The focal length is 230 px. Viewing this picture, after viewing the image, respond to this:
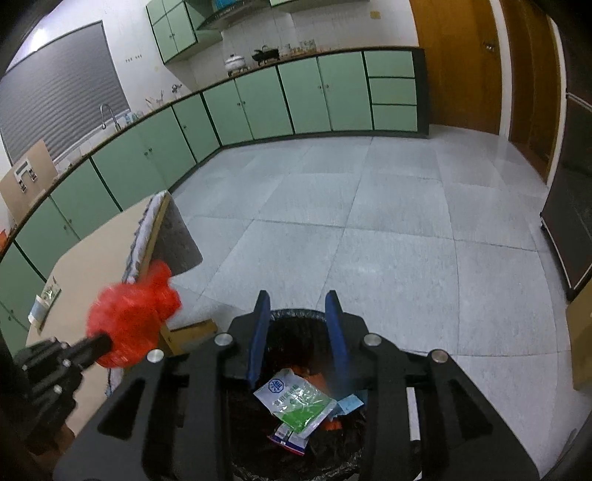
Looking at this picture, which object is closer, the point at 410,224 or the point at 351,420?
the point at 351,420

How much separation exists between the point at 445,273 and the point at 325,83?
5.351 ft

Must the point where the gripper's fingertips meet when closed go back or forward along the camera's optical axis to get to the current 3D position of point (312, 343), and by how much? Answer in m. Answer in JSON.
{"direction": "forward", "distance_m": 0.304}

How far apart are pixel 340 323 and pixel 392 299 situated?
68.3 centimetres

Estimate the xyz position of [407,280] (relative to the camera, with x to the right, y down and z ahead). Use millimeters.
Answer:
(384, 132, 721)

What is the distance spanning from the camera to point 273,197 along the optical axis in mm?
1304

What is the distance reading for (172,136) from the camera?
5.628 ft

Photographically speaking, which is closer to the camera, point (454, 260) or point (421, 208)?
point (454, 260)

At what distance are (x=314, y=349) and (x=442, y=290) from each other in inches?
20.11

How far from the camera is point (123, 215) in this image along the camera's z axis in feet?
1.493

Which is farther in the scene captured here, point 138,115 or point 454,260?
point 138,115

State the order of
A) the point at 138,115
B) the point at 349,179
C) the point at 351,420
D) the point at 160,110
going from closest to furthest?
the point at 351,420 < the point at 349,179 < the point at 160,110 < the point at 138,115

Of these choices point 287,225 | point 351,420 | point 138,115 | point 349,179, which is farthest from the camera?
point 138,115

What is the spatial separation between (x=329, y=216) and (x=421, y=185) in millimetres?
561

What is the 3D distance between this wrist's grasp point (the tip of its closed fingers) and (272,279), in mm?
755

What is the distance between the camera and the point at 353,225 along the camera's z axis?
0.979m

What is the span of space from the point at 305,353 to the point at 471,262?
70.9 cm

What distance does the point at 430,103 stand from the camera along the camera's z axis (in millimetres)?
1606

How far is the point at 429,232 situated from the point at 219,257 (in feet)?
3.115

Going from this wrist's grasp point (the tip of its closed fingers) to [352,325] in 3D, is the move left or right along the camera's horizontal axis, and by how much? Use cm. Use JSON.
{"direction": "right", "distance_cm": 2.2}

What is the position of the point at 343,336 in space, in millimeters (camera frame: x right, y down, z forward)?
(18, 36, 80)

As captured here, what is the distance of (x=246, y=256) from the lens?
99.1 centimetres

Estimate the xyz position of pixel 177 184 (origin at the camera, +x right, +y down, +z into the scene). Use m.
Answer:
(-1.144, -0.548, 1.891)

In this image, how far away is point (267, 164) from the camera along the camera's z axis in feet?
5.537

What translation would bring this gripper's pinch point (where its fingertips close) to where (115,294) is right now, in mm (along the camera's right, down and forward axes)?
(-149, 6, 8)

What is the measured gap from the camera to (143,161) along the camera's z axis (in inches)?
59.10

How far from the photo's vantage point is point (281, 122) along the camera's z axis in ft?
6.242
